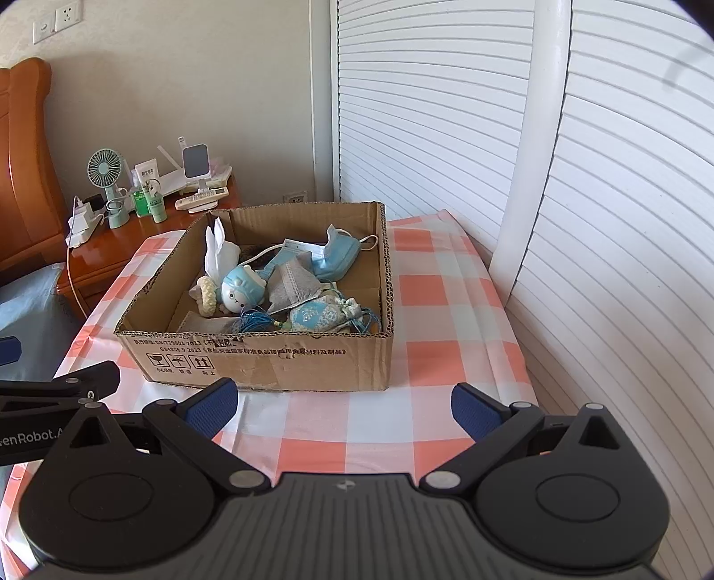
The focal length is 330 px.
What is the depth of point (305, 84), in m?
0.861
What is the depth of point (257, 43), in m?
0.721
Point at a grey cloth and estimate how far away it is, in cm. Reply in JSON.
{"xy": [293, 284], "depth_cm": 34.4}
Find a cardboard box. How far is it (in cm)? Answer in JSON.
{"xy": [273, 361], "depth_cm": 26.9}
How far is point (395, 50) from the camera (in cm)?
53.2
